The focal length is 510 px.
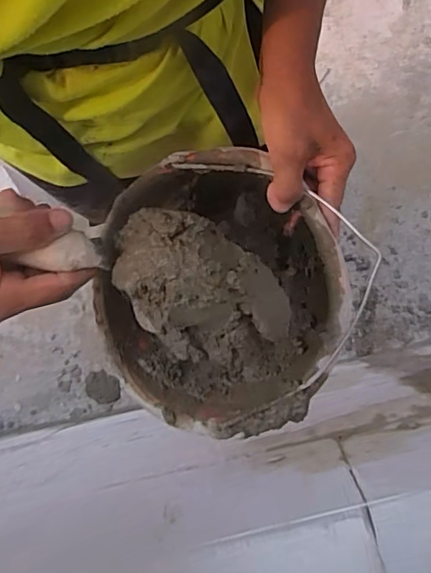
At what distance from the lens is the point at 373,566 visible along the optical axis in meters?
0.354

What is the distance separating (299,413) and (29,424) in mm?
1015

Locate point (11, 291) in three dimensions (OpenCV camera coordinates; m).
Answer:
(-0.127, -0.003, 0.347)

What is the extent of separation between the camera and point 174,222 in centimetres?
35.0

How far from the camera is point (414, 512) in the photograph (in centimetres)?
35.1

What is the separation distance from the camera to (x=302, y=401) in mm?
412

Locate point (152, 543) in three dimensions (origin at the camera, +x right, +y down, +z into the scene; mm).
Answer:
(-40, 171, 421)

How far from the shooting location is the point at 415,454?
17.29 inches

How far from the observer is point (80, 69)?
1.147 ft

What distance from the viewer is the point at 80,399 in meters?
1.288

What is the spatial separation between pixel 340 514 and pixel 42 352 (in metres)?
1.064

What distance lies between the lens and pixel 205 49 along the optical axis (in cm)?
34.5

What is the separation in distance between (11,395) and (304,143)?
1.131 meters

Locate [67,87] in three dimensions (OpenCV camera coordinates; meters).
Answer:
(-0.107, -0.145, 0.355)

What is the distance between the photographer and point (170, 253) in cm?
34.0

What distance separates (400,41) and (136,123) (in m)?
1.168

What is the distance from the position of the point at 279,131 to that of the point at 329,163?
4.8 cm
